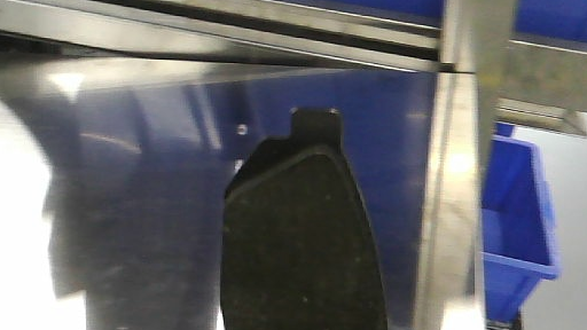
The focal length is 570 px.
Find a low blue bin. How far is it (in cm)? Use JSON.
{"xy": [519, 246], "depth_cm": 103.5}
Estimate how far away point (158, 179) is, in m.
0.476
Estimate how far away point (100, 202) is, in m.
0.459
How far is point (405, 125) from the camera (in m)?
0.512
